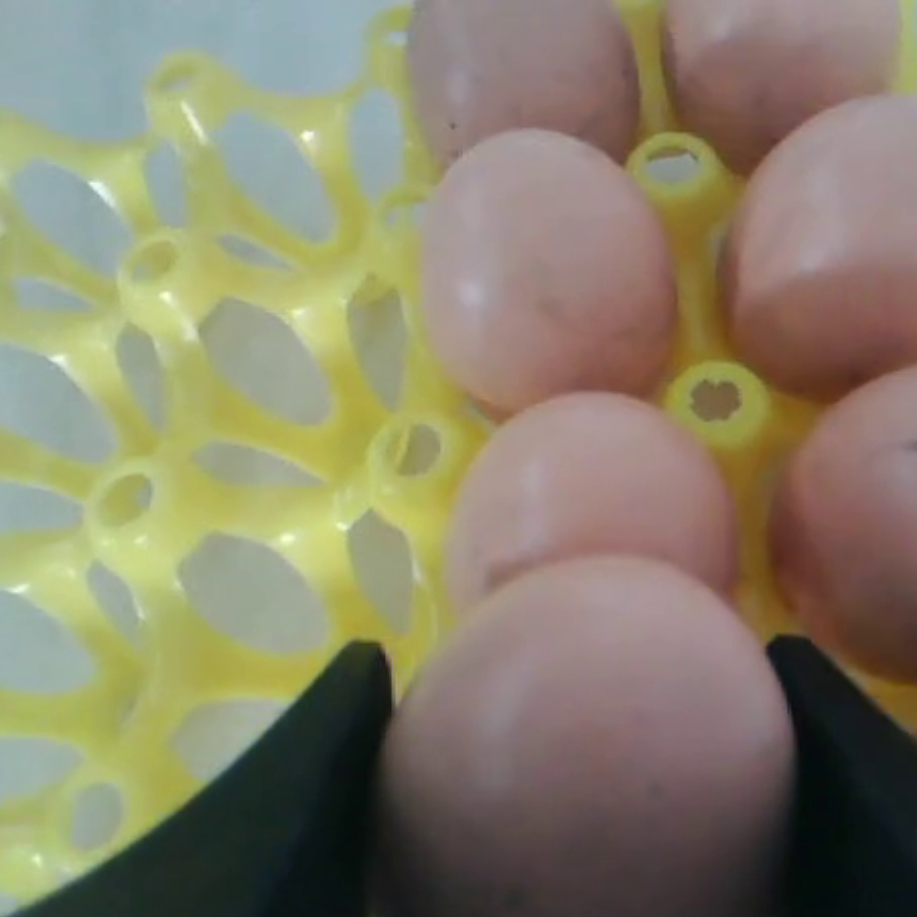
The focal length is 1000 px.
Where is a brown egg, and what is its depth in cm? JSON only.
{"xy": [587, 782], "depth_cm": 8.5}
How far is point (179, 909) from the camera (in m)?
0.07
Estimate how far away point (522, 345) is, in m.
0.15
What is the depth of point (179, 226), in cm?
22.5
